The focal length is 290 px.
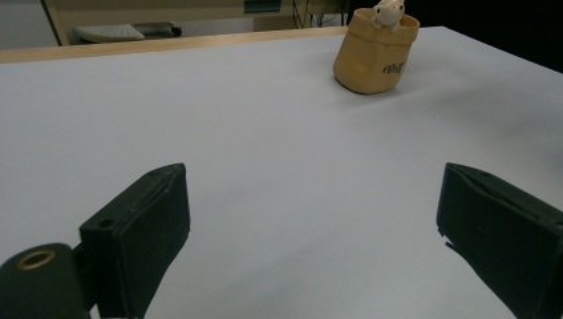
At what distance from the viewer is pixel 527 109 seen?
0.362 meters

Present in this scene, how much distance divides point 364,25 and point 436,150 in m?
0.147

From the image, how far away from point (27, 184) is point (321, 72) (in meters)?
0.314

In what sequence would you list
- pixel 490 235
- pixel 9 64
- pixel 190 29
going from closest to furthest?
pixel 490 235 < pixel 9 64 < pixel 190 29

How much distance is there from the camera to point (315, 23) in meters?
1.684

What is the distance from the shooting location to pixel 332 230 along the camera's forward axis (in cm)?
18.7

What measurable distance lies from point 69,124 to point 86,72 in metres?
0.096

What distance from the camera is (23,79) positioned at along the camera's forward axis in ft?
0.910

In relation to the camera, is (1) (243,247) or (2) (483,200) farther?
(1) (243,247)

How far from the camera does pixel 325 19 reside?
1698 mm

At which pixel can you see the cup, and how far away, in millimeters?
(373, 60), 310 millimeters

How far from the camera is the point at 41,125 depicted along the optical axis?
23.0 cm

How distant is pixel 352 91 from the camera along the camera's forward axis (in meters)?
0.341

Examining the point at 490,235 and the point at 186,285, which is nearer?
the point at 490,235

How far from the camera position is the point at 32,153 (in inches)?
8.12

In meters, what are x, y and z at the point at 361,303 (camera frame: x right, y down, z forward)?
(0.043, 0.077, 0.153)

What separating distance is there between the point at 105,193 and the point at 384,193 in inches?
7.71

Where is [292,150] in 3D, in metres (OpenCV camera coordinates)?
(0.009, -0.007, 0.244)
